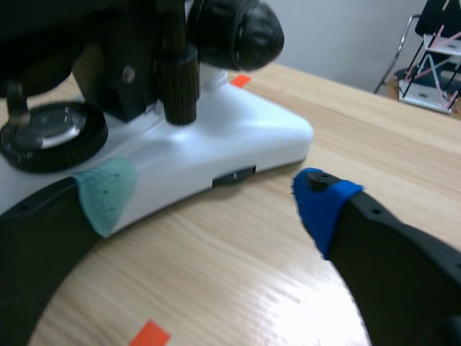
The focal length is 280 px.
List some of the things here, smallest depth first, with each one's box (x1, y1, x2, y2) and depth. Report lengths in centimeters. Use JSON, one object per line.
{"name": "white and black microscope", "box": [0, 0, 313, 346], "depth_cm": 20.3}
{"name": "orange tape piece", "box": [230, 75, 251, 88], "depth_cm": 40.5}
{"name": "white metal rack", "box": [398, 0, 461, 114], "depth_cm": 91.2}

